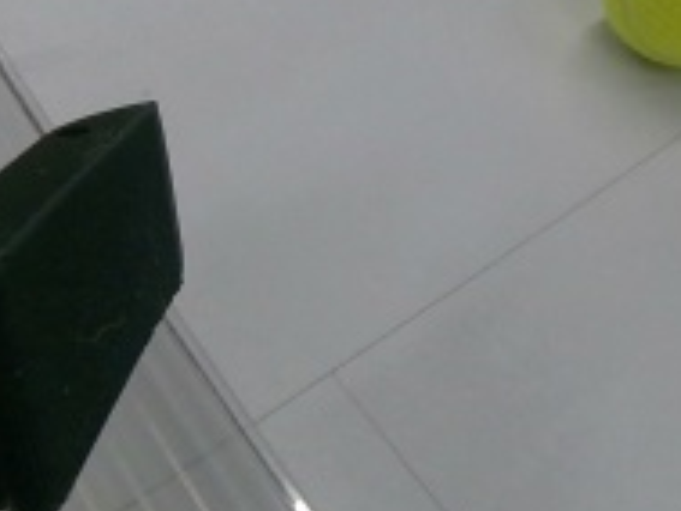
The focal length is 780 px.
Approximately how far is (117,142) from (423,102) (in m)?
0.206

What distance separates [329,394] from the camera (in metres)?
0.216

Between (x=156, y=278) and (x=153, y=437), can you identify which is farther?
(x=153, y=437)

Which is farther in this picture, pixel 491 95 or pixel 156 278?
pixel 491 95

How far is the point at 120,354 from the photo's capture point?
0.090m

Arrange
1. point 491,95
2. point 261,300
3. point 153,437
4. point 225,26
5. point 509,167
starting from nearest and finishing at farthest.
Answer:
point 153,437 → point 261,300 → point 509,167 → point 491,95 → point 225,26

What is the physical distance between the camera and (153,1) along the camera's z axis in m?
0.319

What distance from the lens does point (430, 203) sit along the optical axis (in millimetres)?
254

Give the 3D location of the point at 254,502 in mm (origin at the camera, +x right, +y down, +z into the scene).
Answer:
(-20, 60, 200)

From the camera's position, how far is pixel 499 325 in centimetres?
22.6

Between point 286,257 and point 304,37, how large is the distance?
0.105 meters

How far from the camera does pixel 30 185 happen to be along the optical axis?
8.2 cm

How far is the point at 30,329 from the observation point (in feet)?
0.244

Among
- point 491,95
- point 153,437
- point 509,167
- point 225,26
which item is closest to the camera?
point 153,437

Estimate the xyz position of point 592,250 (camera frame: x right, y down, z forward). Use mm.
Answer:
(81, -2, 241)

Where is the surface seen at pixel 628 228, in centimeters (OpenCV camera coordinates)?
(9.4, -0.9, 24.5)

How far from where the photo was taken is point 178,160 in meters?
0.269

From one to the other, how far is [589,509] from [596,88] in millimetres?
160

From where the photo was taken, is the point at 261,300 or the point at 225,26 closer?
the point at 261,300

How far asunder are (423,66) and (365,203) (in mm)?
71

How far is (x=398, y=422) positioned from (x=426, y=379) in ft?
0.049

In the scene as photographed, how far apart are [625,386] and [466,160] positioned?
0.094 m

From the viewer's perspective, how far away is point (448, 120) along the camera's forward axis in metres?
0.276
